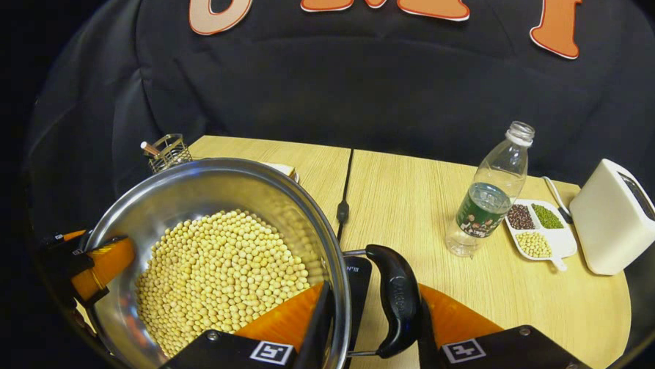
Question: What's the camera's distance to the point at (479, 89) in centimeters?
Answer: 42.1 centimetres

Question: What's the camera's distance to the point at (311, 313) in centimeters?
Answer: 9.8 centimetres

Question: What's the camera's distance to the point at (163, 185) in centimeters?
Answer: 19.9 centimetres

Question: What's the camera's distance to the point at (540, 261) in centimeters?
Answer: 25.7 centimetres

Question: What's the camera's distance to the point at (224, 321) in centimeters?
Answer: 15.0 centimetres

Question: What's the camera's distance to the point at (195, 101) in centimeters?
Answer: 62.2 centimetres

Question: The point at (540, 261) from the point at (224, 321), distance in centimeters?
Answer: 46.5 centimetres

Question: What's the distance from my viewpoint to the point at (531, 264) in centimeters?
Answer: 26.0 centimetres

